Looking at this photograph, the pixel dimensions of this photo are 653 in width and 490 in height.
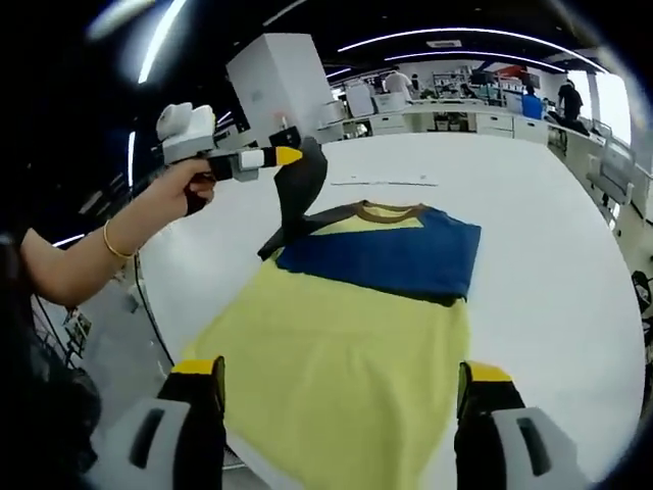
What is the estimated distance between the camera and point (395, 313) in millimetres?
232

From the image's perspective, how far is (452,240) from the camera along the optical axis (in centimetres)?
28.1

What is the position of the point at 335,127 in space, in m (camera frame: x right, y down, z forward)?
(-0.040, -1.917, 2.649)

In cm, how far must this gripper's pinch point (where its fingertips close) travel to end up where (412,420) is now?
9.9

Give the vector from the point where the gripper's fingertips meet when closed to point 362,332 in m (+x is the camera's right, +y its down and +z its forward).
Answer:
(0.016, 0.023, 0.099)

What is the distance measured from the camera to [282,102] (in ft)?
7.209

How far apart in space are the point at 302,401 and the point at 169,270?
24.76 inches

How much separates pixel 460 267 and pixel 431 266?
39 millimetres

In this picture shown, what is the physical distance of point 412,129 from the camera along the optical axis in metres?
2.099

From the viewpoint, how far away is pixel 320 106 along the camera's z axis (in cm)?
220.2

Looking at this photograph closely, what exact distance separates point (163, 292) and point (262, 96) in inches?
118.62

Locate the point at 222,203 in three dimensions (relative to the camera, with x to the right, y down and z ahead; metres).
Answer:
(-0.539, -0.271, 0.882)

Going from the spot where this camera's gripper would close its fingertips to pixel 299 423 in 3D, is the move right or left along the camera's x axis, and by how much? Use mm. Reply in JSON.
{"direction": "left", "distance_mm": 49}

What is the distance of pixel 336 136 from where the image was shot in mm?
2759

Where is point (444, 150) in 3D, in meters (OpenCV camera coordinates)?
(0.355, -0.370, 0.588)

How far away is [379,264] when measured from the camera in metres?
0.293

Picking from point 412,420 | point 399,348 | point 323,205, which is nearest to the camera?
point 412,420

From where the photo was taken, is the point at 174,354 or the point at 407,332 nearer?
the point at 407,332

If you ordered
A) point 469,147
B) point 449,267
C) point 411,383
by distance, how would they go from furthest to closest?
point 469,147
point 449,267
point 411,383

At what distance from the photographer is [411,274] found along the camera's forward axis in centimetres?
26.2

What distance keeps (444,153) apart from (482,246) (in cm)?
46.4

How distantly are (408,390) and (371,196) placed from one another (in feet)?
1.299

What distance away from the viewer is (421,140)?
2.414 ft

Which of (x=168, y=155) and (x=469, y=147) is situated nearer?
(x=168, y=155)

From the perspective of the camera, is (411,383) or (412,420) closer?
(412,420)

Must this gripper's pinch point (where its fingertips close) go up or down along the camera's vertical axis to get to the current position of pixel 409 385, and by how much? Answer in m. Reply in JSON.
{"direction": "down", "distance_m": 0.059}

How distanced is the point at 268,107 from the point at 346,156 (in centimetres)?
249.5
